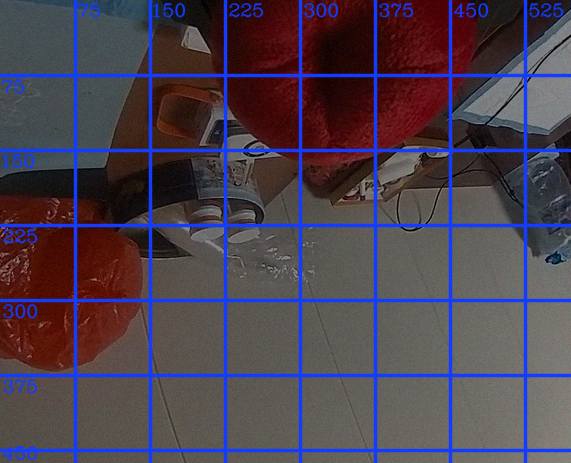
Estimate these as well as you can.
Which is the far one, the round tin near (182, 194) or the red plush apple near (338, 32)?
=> The round tin
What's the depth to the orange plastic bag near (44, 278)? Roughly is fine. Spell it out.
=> Eighteen inches
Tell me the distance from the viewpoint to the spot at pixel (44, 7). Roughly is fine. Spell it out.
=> Eleven inches
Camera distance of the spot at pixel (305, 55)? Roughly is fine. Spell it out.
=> Three inches
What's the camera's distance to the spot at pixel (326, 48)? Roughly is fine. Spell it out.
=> Three inches
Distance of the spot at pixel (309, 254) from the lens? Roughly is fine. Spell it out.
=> Thirty-five inches
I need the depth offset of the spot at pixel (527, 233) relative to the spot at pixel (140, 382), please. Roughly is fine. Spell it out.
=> Thirty-five inches
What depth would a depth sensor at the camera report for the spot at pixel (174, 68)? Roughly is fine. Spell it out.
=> Sixteen inches
